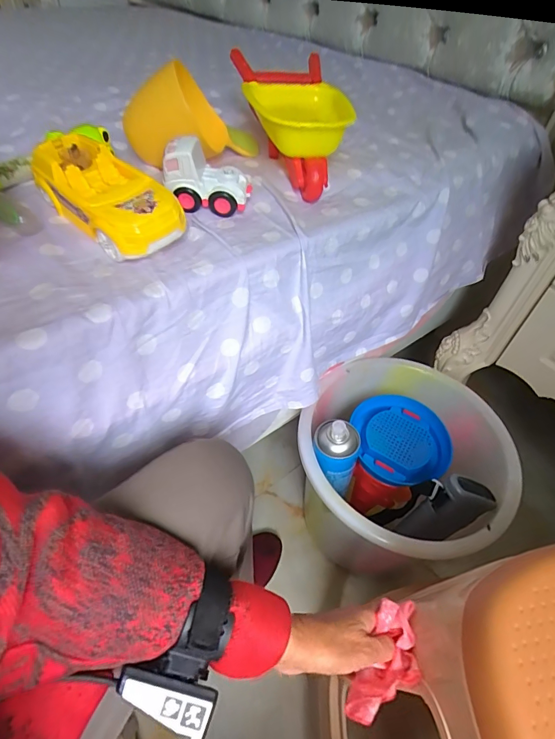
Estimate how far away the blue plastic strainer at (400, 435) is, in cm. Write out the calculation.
Endpoints: (359, 446), (452, 446)
Actual span ≈ 14.8 cm
Span in the image = 452 - 359 = 93 px
Focal length ≈ 390 px
Distance from the camera = focal length × actual span / span in the image = 390 × 14.8 / 93 = 62.1 cm
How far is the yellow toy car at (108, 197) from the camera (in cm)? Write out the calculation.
Endpoints: (40, 143), (168, 245)
Actual span ≈ 16.9 cm
Span in the image = √((168 - 40)² + (245 - 143)²) = 164 px
Distance from the camera = focal length × actual span / span in the image = 390 × 16.9 / 164 = 40.2 cm
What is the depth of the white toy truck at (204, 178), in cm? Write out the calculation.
Endpoints: (165, 148), (244, 209)
Actual span ≈ 11.2 cm
Span in the image = √((244 - 165)² + (209 - 148)²) = 100 px
Distance from the camera = focal length × actual span / span in the image = 390 × 11.2 / 100 = 43.7 cm
